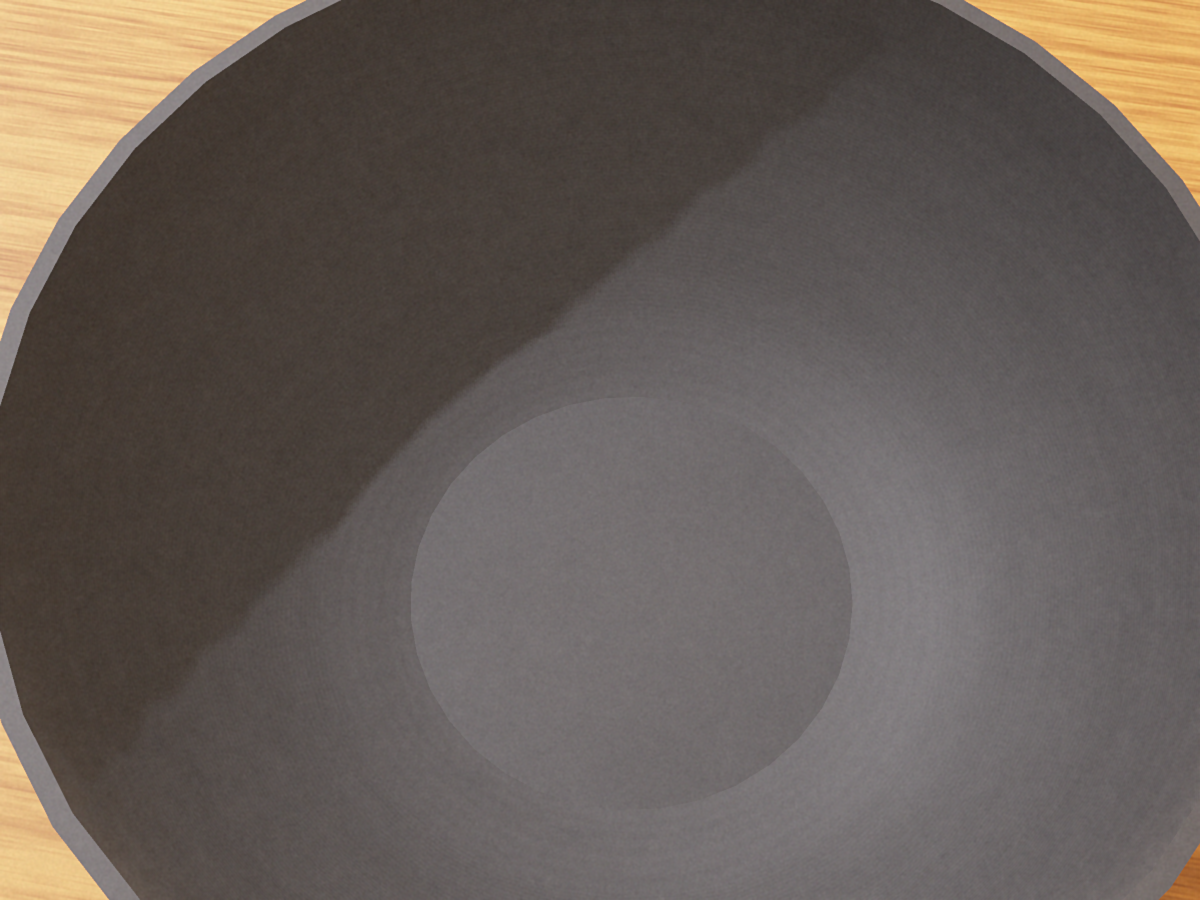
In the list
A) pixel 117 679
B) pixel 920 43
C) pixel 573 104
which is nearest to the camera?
pixel 117 679

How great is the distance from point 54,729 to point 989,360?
16.3cm

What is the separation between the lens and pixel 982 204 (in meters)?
0.317

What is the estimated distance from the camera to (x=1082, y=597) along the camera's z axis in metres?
0.301

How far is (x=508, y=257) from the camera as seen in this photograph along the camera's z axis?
0.340 metres

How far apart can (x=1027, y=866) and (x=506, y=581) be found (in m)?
0.100

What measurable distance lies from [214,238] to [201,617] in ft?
0.205

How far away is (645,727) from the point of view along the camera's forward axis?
12.33 inches

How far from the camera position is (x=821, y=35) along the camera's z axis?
317 mm

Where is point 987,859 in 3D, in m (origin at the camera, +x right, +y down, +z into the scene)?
(0.058, 0.061, 0.282)

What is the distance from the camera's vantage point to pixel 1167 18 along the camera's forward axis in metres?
0.379

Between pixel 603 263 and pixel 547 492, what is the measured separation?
0.043 m

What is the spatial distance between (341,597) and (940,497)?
0.104 m

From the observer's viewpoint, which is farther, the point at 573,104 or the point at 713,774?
the point at 573,104

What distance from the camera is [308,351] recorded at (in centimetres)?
32.8

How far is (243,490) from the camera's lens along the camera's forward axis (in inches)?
12.53

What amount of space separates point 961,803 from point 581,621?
70mm

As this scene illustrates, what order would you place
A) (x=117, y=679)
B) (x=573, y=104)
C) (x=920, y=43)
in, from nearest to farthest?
1. (x=117, y=679)
2. (x=920, y=43)
3. (x=573, y=104)

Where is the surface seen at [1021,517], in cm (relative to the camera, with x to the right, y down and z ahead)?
(7.0, 1.1, 31.5)

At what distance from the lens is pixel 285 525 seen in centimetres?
32.1

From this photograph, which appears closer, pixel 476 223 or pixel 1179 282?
pixel 1179 282

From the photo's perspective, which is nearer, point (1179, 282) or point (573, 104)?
point (1179, 282)

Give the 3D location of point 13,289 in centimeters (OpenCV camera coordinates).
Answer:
(-11.1, -3.0, 35.7)
